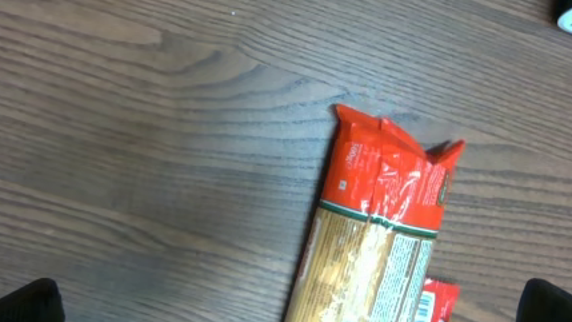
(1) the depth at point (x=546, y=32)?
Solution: 0.326 meters
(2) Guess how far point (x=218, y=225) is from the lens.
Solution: 0.297 meters
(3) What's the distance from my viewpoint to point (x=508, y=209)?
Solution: 0.327 meters
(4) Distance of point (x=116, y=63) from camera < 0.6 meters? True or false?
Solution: true
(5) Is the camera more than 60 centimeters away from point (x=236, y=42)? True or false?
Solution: false
